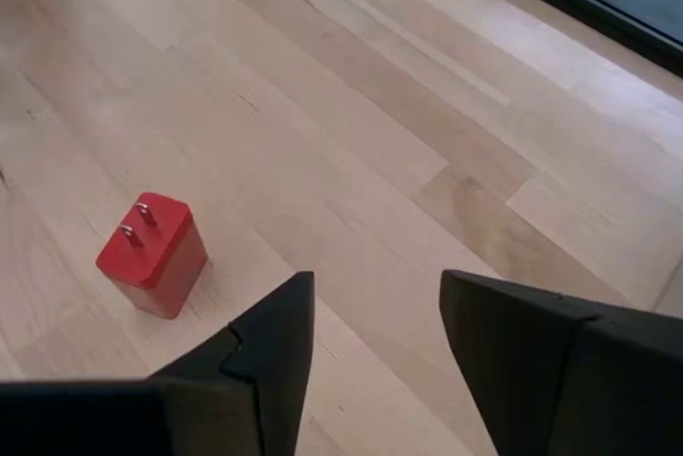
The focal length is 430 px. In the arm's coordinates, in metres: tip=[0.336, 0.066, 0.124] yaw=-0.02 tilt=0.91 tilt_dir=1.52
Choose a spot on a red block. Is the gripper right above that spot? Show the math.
Red block: pixel (153, 257)
Spot straight below the gripper: (351, 392)
Error right in the image: about -0.097 m
Error up in the image: about 0.049 m
Image right, in the arm's axes = (cos(yaw), sin(yaw)) = (cos(-0.02), sin(-0.02)) = (1.000, -0.020)
Image up, in the arm's axes = (-sin(yaw), cos(yaw)) = (0.020, 1.000)
Move = error right * image right + error up * image up = -0.097 * (1.000, -0.020) + 0.049 * (0.020, 1.000) = (-0.096, 0.051) m
Target = tip + move = (0.336, 0.066) + (-0.096, 0.051) = (0.240, 0.117) m
Length of the move = sqrt((-0.096)^2 + 0.051^2) = 0.109 m
Lined up (within 0.02 m)? 0.109 >= 0.02, so no
